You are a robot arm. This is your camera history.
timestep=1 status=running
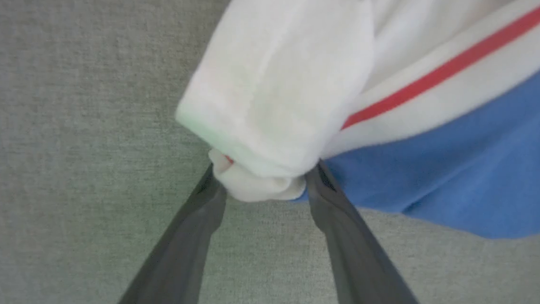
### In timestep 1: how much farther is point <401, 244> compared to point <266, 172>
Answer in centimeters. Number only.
3.3

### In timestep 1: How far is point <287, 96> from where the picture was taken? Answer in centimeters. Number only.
7.7

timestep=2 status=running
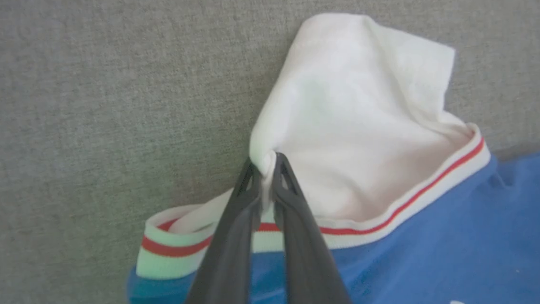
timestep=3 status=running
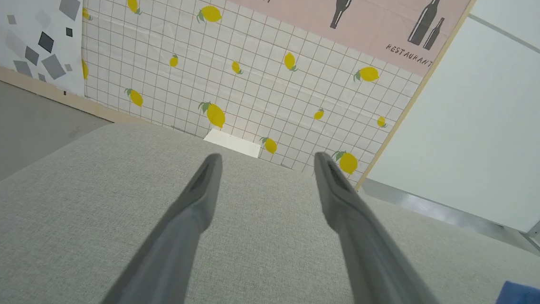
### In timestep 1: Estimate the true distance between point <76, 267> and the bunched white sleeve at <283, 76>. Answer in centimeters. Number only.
13.0

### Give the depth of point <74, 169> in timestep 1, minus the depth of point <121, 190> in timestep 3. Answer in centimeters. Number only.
-19.6

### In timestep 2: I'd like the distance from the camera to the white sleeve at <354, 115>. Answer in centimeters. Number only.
11.3

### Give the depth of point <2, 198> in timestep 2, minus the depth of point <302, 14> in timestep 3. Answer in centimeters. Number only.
-67.4

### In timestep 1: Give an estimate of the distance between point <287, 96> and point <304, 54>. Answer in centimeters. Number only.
1.4

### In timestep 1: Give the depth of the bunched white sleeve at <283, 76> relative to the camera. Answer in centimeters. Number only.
7.6

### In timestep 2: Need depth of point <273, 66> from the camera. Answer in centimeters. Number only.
9.2

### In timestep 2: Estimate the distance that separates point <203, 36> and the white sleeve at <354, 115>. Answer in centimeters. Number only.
7.7

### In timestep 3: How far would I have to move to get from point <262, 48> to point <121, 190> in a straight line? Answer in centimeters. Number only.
69.5

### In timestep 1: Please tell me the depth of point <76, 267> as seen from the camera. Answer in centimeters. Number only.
10.4

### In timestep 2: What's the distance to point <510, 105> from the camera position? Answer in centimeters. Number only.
11.2

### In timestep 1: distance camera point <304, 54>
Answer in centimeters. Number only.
7.4

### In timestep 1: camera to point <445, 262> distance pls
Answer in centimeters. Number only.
11.9

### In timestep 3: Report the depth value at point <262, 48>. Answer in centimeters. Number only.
81.4

